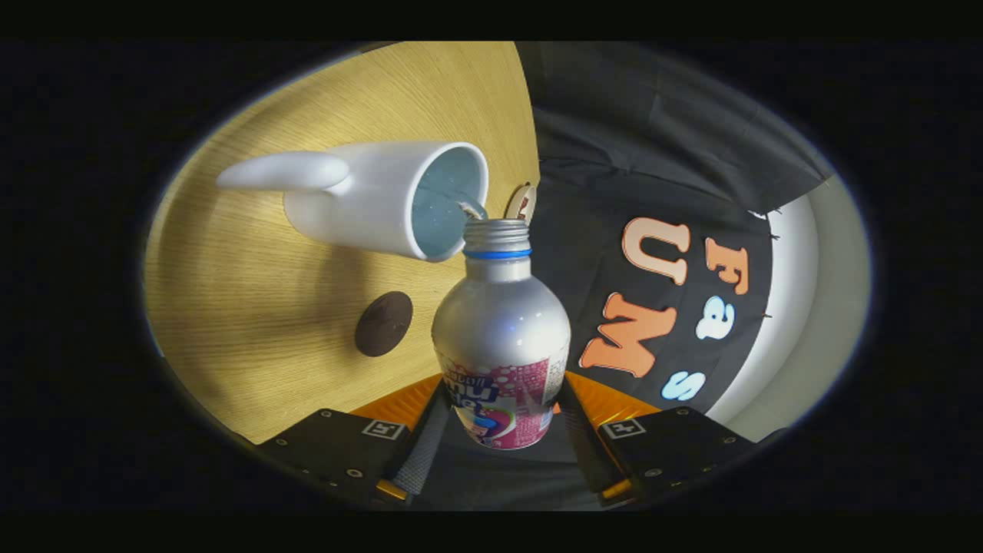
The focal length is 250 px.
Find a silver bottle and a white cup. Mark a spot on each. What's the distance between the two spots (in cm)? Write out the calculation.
Silver bottle: pixel (501, 330), depth ≈ 9.5 cm
White cup: pixel (369, 198), depth ≈ 8.5 cm
Difference across the image ≈ 8.1 cm
Depth difference = 9.5 - 8.5 = 1.0 cm
Total distance = √(difference across the image² + depth difference²) = √(8.1² + 1.0²) = 8.2 cm
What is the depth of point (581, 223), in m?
0.779
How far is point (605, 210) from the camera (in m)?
0.765
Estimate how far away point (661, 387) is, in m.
0.700
